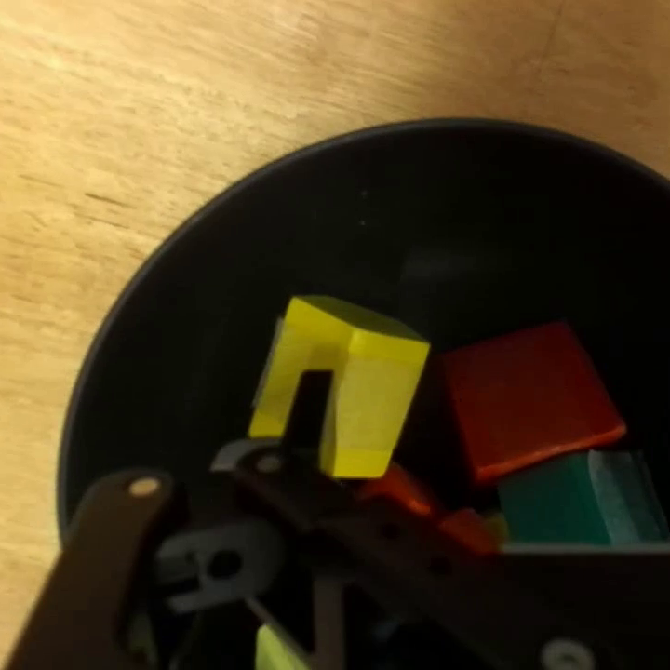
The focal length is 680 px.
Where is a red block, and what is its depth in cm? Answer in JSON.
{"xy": [534, 401], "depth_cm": 19.0}
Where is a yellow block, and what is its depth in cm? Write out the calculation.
Location: (384, 395)
Edge pixels: (267, 364), (408, 413)
Size in the image = √((408 - 267)² + (413 - 364)²) = 149 px
True size ≈ 3.9 cm
Distance from the camera = focal length × true size / size in the image = 680 × 3.9 / 149 = 17.8 cm
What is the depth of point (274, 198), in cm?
14.5
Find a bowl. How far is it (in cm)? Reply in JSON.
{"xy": [474, 215], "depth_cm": 18.5}
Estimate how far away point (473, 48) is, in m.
0.197
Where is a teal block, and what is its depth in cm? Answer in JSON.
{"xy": [573, 502], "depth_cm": 17.7}
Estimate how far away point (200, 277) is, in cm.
15.5
